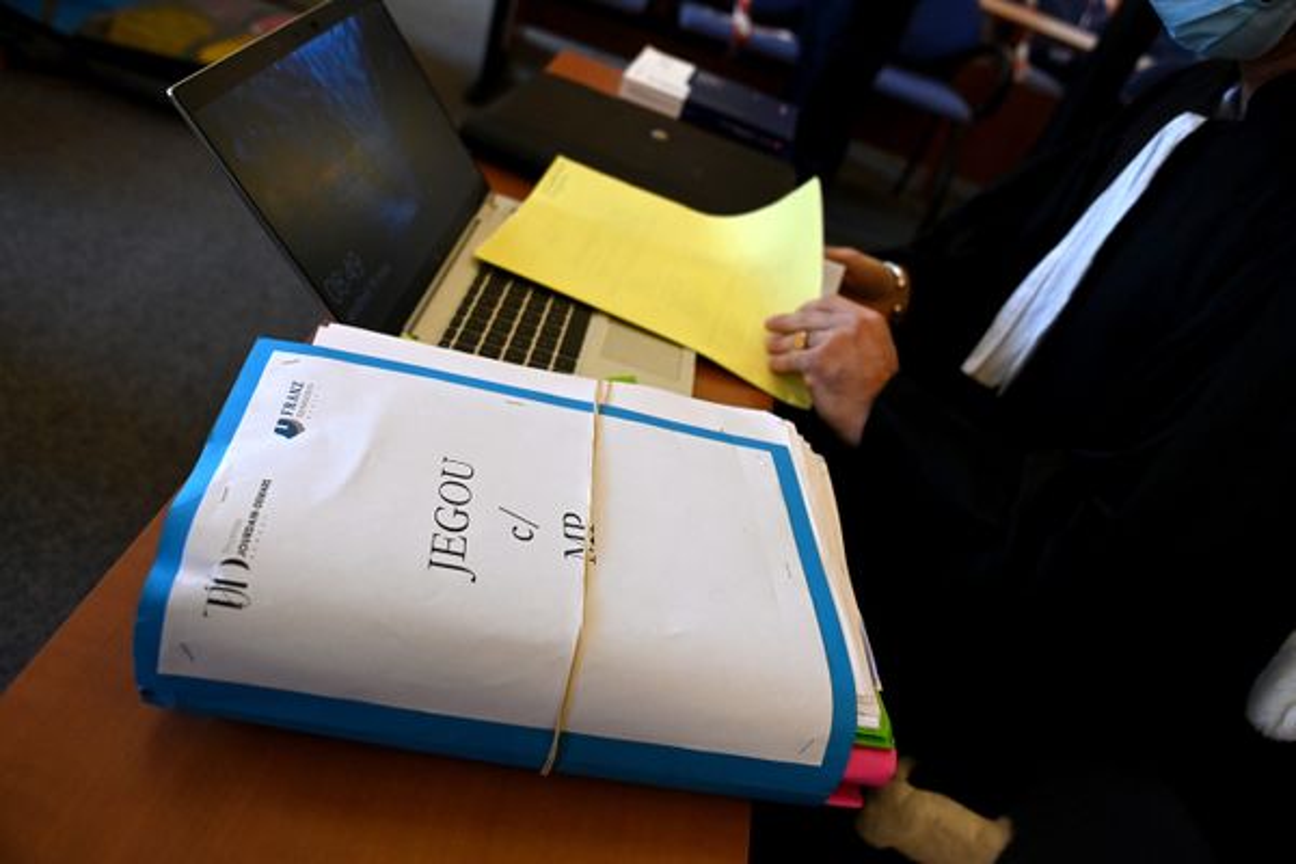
What's the depth of the folded yellow paper near [672, 264] in this frame (cm)? Leave out the unit.
69.5
